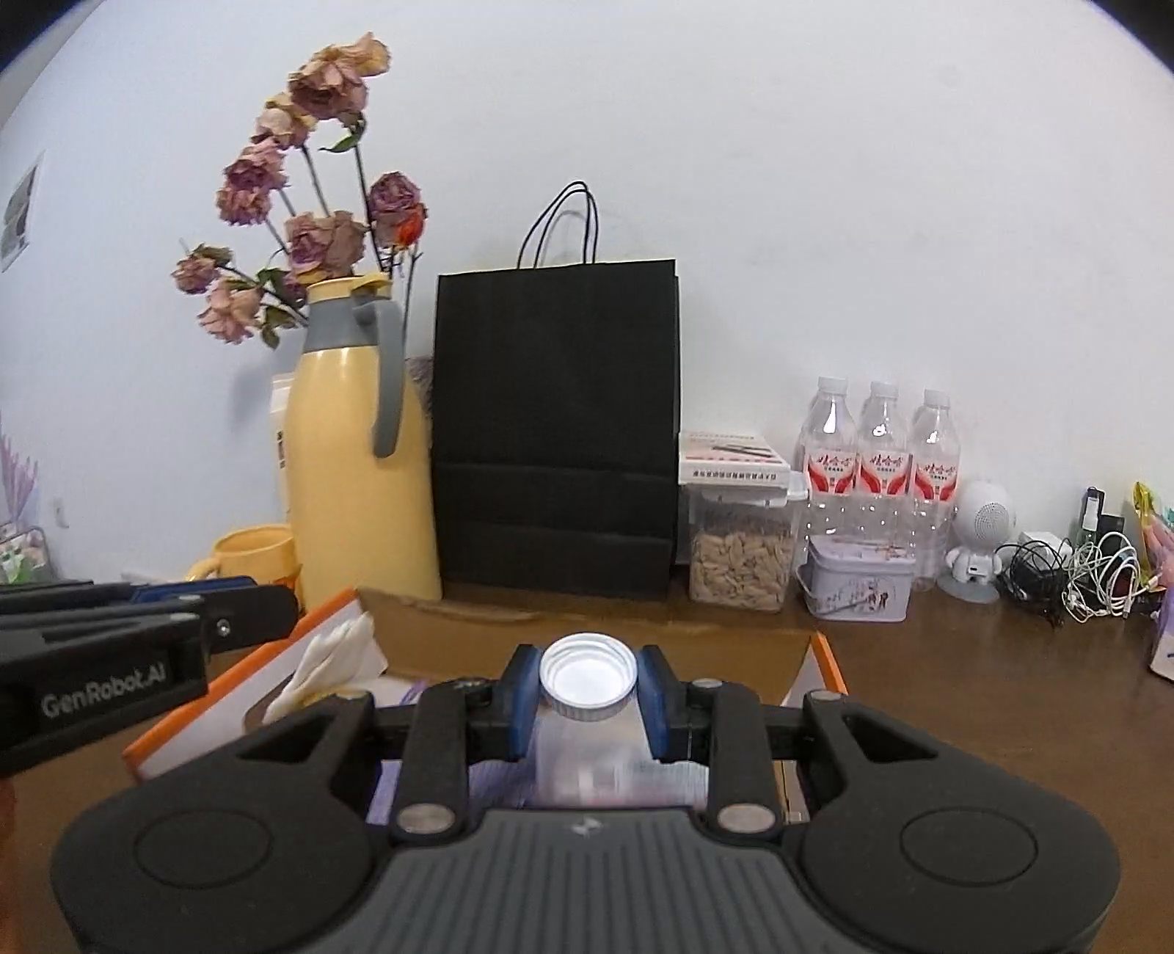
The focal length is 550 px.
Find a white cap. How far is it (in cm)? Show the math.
Location: (585, 671)
Edge pixels: (588, 632), (588, 721)
Span in the image = 721 - 632 = 89 px
Physical span ≈ 2.2 cm
Distance = focal length × physical span / span in the image = 550 × 2.2 / 89 = 13.6 cm
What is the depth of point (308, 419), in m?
0.409
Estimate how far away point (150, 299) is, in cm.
71.7
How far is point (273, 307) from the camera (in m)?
0.491
